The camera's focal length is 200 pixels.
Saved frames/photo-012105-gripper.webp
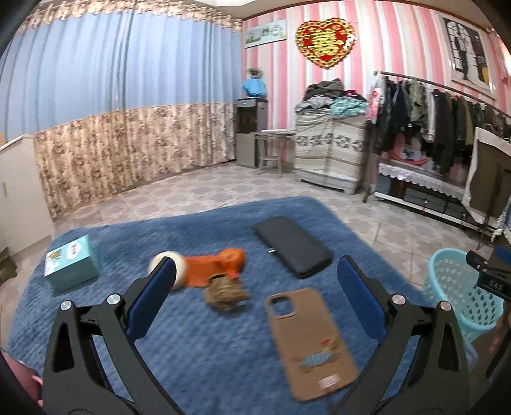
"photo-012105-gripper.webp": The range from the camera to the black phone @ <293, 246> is 33.4cm.
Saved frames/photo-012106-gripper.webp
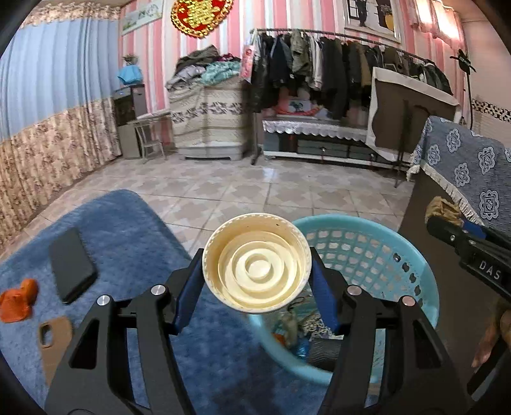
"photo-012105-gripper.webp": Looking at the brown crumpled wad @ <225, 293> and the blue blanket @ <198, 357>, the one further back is the brown crumpled wad.
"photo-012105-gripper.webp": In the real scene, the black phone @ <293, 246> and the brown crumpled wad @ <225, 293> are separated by 15.6cm, point to point.
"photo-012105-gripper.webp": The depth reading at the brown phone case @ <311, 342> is 17.6cm.
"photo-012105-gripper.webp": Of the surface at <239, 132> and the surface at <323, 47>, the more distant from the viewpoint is the surface at <239, 132>.
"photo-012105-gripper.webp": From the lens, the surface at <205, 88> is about 237.4cm away.
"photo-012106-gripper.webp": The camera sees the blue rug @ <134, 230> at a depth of 27.4cm.
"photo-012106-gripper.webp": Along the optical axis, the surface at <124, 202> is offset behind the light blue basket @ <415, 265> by 13.8cm.
